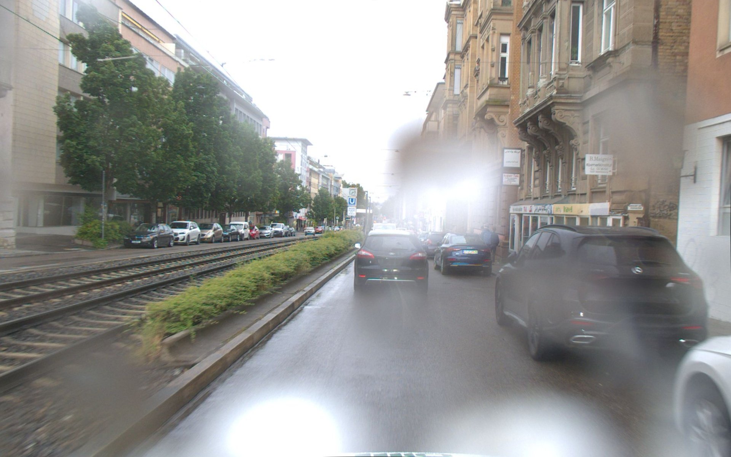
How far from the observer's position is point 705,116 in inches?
460

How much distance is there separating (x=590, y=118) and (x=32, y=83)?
3097 centimetres

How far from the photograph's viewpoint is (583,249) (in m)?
6.95

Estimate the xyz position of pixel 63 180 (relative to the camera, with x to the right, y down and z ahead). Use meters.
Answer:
(-19.51, -2.67, 38.95)

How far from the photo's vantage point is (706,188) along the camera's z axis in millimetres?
11481

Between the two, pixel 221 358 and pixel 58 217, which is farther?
pixel 58 217

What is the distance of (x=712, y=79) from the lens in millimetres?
11526

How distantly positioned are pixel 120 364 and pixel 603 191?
551 inches

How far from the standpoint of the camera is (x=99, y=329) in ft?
26.4

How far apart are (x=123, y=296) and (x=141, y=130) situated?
26.0 meters

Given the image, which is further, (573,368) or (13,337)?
(13,337)

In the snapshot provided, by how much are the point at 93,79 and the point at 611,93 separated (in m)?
30.5

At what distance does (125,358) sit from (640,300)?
5.24 m

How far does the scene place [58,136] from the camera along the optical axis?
124 ft

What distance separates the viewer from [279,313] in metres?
9.55

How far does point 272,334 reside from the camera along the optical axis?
8345 millimetres

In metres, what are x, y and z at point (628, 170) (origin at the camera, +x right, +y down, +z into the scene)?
(6.39, -1.28, 15.30)

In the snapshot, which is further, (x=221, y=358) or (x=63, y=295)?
(x=63, y=295)

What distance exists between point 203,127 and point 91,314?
43334 millimetres

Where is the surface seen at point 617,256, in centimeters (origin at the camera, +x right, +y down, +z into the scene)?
(254, 31, 636)

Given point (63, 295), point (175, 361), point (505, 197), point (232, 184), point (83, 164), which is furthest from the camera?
point (232, 184)

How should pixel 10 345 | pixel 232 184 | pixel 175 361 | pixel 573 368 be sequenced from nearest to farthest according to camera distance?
pixel 175 361 < pixel 573 368 < pixel 10 345 < pixel 232 184

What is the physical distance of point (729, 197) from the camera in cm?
1110
